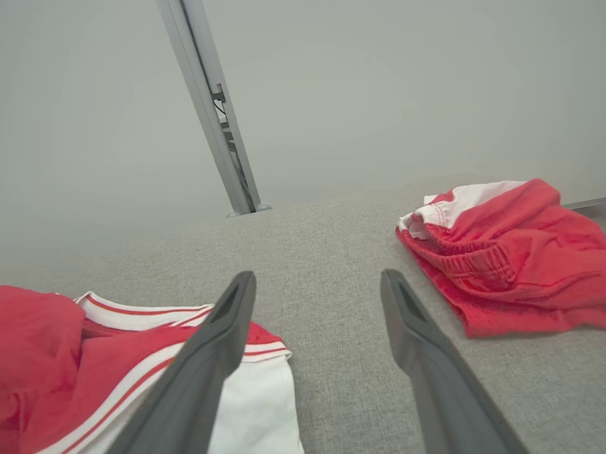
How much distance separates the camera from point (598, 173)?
75.5 cm

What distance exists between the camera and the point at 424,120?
67.4 cm

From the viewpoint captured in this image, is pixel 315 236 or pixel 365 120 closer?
pixel 315 236

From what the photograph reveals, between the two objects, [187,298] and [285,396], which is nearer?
[285,396]

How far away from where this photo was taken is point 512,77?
2.099 feet

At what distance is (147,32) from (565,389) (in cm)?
72.0

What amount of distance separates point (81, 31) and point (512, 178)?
941 millimetres

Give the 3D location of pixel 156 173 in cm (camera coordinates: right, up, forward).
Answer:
(-31.2, 11.2, 68.6)

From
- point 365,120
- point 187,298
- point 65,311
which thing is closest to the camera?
point 65,311

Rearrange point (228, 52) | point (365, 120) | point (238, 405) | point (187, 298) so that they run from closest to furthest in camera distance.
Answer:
point (238, 405)
point (187, 298)
point (228, 52)
point (365, 120)

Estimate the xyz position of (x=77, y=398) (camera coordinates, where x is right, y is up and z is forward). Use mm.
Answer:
(-119, -90, 158)

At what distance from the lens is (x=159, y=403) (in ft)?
0.192

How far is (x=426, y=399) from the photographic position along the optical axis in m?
0.066

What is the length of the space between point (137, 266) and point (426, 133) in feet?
2.028

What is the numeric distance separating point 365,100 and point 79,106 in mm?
549

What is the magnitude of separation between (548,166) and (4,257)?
52.59 inches

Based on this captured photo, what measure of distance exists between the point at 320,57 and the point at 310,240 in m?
0.433

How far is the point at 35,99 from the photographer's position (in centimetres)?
59.9

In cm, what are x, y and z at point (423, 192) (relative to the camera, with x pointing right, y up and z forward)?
(15.2, 4.4, 39.4)

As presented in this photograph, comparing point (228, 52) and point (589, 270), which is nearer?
point (589, 270)

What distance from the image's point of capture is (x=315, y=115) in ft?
2.163

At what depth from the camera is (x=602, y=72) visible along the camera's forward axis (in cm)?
63.7

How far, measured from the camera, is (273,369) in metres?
0.162
